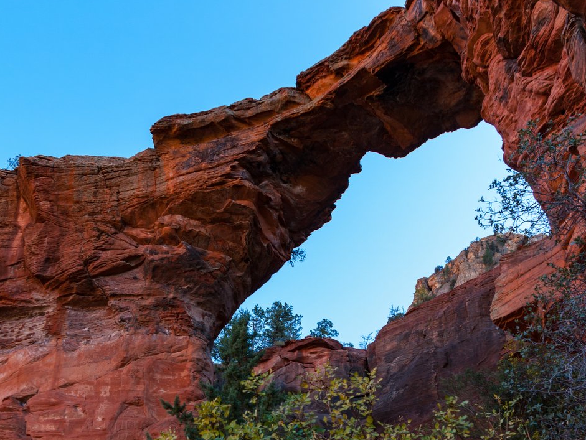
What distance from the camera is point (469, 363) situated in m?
23.0

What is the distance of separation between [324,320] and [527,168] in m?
28.5

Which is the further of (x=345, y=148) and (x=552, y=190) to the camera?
(x=345, y=148)

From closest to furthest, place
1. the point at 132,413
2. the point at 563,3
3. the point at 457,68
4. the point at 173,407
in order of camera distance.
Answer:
the point at 563,3, the point at 173,407, the point at 132,413, the point at 457,68

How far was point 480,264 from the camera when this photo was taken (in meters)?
44.8

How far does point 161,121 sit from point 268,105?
4.11m

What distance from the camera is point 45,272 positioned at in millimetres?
21170

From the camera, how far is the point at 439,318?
2544 centimetres

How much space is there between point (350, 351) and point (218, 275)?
823 cm

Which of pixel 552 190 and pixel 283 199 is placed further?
pixel 283 199

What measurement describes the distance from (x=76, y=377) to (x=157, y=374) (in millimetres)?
2268

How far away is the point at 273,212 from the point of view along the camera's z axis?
24.1 metres

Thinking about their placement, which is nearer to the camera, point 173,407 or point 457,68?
point 173,407

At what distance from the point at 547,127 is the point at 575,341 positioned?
219 inches

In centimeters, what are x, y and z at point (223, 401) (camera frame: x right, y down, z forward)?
(-163, 427, 1550)

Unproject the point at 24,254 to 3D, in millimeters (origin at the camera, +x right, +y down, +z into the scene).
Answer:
(-8920, 1158, 21760)

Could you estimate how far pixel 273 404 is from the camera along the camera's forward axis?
15.6 meters

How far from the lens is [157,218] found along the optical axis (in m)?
23.2

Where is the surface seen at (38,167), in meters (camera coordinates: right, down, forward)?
(-9.06, -1.88, 23.27)

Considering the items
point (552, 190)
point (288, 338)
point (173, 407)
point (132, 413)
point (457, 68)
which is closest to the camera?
point (552, 190)

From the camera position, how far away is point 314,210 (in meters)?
25.8

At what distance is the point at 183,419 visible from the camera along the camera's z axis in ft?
46.9

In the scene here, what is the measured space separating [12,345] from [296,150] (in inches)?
457
